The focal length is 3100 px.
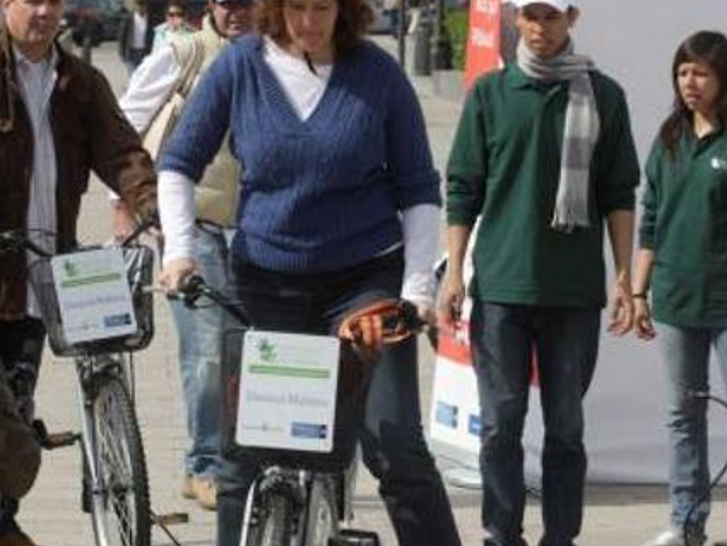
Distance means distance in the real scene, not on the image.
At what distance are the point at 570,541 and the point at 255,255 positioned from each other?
225 centimetres

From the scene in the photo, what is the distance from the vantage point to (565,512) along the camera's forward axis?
349 inches

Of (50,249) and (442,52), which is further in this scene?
(442,52)

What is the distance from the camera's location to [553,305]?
8662 millimetres

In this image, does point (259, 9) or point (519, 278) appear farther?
point (519, 278)

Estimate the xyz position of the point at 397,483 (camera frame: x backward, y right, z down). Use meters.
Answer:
(-6.94, 0.08, 0.47)

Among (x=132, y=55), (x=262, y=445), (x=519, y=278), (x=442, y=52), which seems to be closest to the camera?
(x=262, y=445)

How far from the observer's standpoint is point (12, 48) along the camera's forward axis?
872 cm

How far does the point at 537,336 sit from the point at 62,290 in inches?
54.1

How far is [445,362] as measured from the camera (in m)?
11.2

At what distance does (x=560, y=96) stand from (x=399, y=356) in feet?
6.83

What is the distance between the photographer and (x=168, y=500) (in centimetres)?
1046

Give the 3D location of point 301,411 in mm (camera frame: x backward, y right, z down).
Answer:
(-6604, -131, 296)

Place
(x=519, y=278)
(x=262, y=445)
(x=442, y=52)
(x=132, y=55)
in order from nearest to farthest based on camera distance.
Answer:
(x=262, y=445)
(x=519, y=278)
(x=132, y=55)
(x=442, y=52)

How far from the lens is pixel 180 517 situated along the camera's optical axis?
9261mm

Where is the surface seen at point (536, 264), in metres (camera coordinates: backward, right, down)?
(-8.65, 0.48, -0.02)

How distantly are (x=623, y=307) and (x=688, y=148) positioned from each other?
61cm

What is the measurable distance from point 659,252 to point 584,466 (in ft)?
3.07

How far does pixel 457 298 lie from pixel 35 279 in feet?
3.93

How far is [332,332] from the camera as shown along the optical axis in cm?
697

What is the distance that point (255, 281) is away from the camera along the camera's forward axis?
7012 mm

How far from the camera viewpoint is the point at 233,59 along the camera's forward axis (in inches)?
277

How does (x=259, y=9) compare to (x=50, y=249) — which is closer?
(x=259, y=9)
